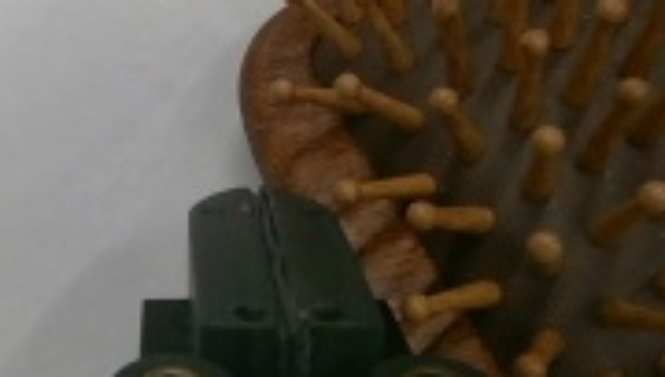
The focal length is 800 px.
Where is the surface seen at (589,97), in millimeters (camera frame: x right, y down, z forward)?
(29, -11, 102)

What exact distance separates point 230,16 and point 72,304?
6.0cm

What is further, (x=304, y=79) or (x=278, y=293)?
(x=304, y=79)

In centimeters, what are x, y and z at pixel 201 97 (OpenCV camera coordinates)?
(-2.2, -1.5, 13.3)

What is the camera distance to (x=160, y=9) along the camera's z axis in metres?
0.143

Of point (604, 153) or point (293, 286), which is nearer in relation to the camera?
point (293, 286)

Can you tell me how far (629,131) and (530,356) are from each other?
0.032m

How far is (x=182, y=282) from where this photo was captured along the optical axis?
0.380 ft

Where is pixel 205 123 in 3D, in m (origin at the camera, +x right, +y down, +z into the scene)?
(-0.021, -0.011, 0.131)

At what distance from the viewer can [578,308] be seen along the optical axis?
9.5 centimetres

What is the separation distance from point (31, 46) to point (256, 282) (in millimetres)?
81

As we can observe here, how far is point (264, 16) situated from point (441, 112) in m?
0.056

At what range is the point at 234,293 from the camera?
78mm

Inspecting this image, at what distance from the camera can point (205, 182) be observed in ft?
0.410

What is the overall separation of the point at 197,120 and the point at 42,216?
30mm

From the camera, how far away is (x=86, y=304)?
112 mm

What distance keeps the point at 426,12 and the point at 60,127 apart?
6.0 cm

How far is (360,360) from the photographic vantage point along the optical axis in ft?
0.244

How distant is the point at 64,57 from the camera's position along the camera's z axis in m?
0.136

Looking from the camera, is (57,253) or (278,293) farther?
(57,253)

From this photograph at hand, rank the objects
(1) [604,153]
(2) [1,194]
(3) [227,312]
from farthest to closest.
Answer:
(2) [1,194], (1) [604,153], (3) [227,312]

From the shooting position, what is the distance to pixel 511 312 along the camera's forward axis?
95 mm

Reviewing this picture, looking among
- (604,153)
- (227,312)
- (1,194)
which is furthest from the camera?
(1,194)
